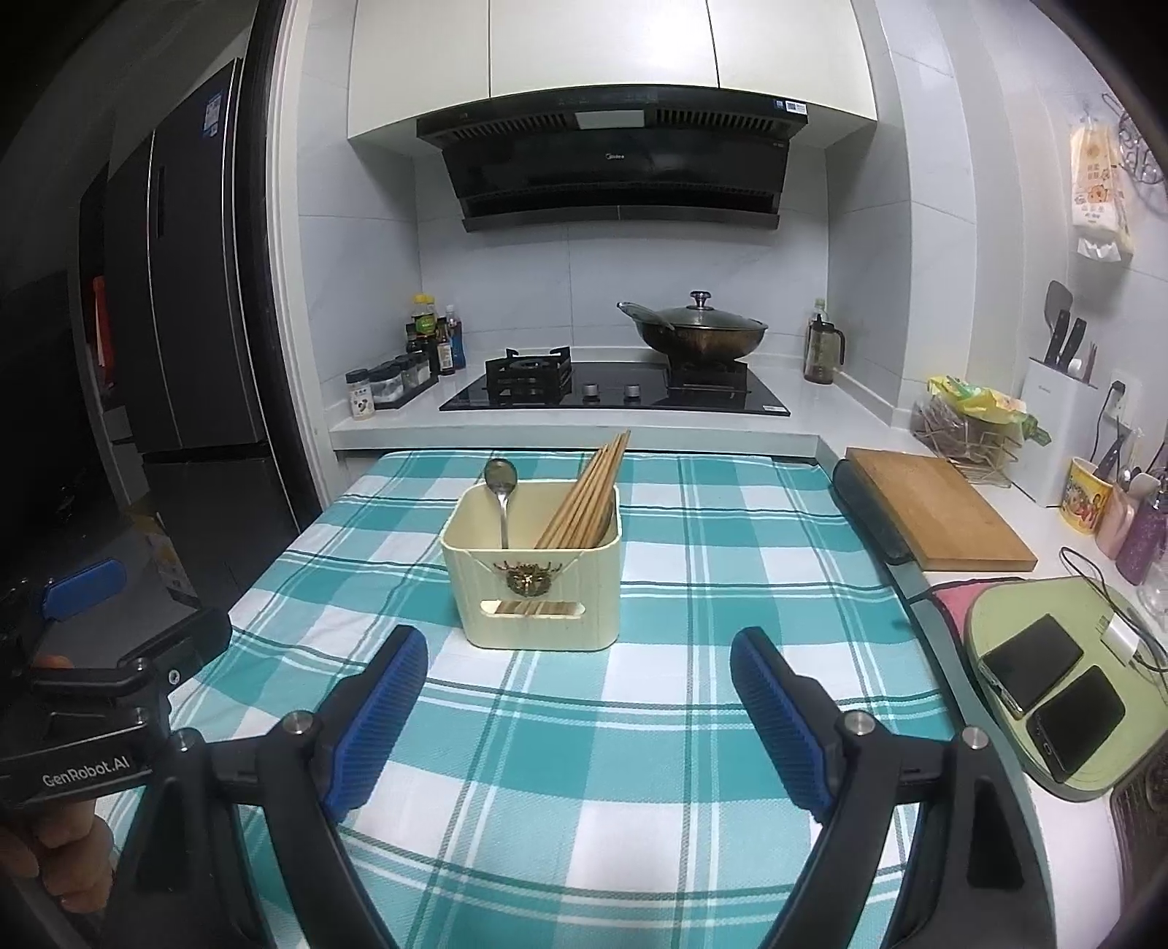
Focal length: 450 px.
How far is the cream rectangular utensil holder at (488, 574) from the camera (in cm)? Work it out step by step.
True size ~ 15.2 cm
Edges: (447, 565), (620, 565)
Apparent size = 620 - 447 = 173 px
Distance from the camera = focal length * true size / apparent size = 450 * 15.2 / 173 = 39.5 cm
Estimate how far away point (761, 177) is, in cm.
84.1
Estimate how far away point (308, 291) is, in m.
0.754
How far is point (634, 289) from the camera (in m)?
1.194
